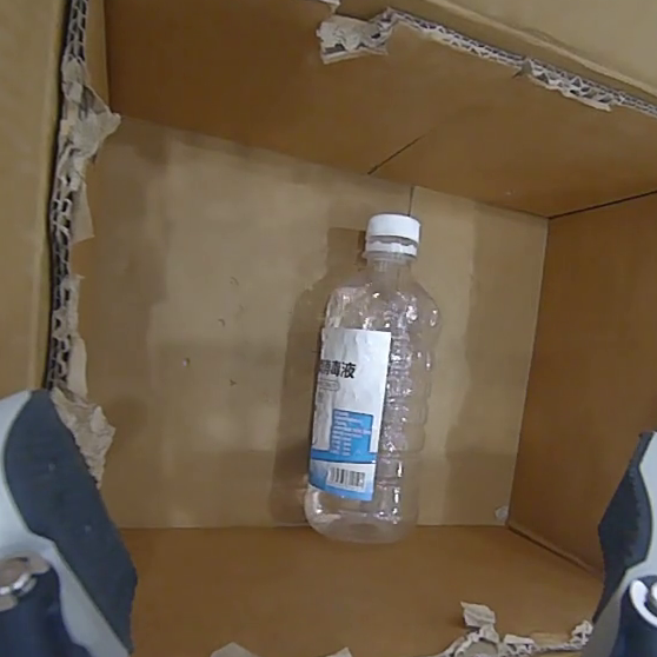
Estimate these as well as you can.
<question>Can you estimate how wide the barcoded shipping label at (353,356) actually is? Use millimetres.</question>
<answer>about 38 millimetres</answer>
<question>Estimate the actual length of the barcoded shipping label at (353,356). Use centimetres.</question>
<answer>about 9.0 centimetres</answer>
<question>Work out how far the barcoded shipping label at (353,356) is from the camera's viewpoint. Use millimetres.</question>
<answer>about 300 millimetres</answer>
